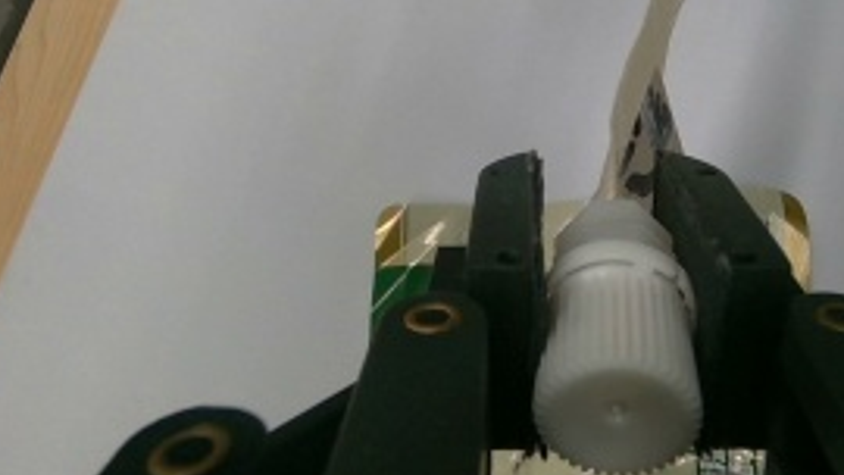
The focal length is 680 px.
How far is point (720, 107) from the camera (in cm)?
29.1
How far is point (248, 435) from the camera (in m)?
0.06
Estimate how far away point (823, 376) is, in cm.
6.3
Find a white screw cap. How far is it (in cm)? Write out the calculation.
Position in the image: (614, 382)
Edges: (551, 337), (689, 337)
Size in pixels = 689 − 551 = 138 px
Real size ≈ 1.6 cm
Depth = focal length × real size / size in pixels = 680 × 1.6 / 138 = 7.9 cm
